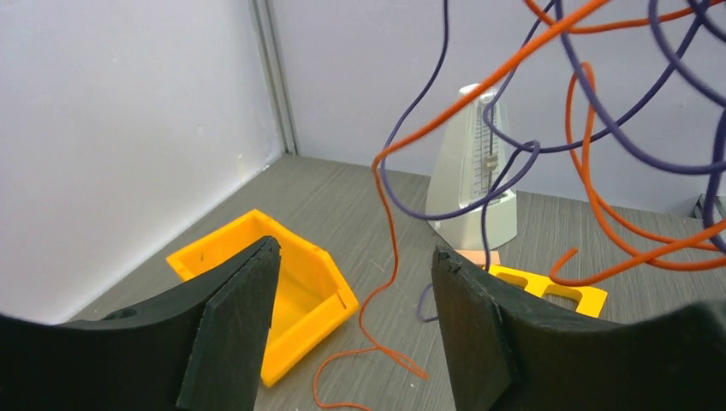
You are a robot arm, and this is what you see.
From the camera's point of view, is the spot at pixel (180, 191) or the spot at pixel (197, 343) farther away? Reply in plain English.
The spot at pixel (180, 191) sits farther back.
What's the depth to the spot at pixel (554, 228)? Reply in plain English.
Maybe 511 mm.
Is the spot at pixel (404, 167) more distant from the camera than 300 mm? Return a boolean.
True
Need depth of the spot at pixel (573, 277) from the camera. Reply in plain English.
Depth: 435 mm.
